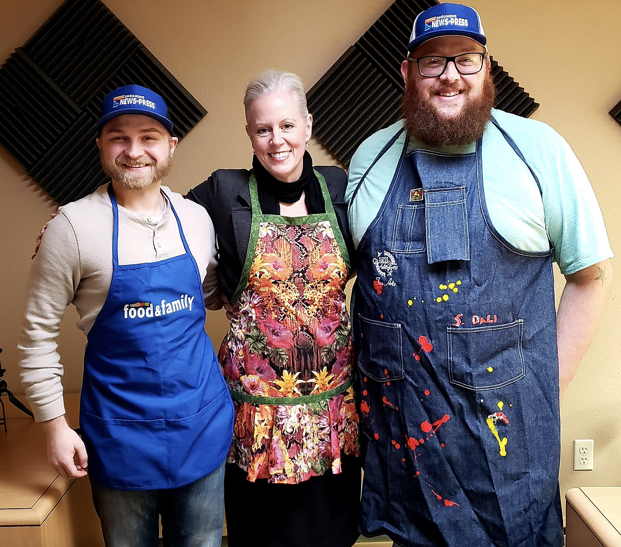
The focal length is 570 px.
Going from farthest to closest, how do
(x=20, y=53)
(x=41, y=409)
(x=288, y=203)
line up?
(x=20, y=53) > (x=288, y=203) > (x=41, y=409)

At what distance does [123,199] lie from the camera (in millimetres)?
1546

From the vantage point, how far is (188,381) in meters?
1.52

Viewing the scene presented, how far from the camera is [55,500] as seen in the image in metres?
1.69

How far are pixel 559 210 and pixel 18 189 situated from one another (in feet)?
7.15

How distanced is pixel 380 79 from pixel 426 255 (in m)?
1.26

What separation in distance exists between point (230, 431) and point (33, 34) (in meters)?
1.90

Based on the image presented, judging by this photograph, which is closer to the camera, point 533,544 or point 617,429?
point 533,544

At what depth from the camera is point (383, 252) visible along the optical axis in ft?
5.24

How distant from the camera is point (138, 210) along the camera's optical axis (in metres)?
1.55

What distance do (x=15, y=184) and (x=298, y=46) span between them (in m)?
1.37

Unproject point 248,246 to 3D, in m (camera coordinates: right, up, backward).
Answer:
(-0.18, 0.08, -1.66)

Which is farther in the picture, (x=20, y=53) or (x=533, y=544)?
(x=20, y=53)

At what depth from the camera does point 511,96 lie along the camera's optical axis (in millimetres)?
2469

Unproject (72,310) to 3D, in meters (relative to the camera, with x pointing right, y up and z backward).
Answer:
(-1.07, -0.17, -2.57)

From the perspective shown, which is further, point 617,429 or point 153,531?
point 617,429

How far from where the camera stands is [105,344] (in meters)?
1.48

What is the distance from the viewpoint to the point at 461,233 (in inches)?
59.1

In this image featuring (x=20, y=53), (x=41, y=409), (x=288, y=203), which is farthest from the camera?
(x=20, y=53)

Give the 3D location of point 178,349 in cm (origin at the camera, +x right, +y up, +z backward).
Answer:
(-35, -20, -152)

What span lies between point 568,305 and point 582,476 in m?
1.51

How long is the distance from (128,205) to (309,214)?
527 mm

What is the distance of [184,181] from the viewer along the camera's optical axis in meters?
2.52
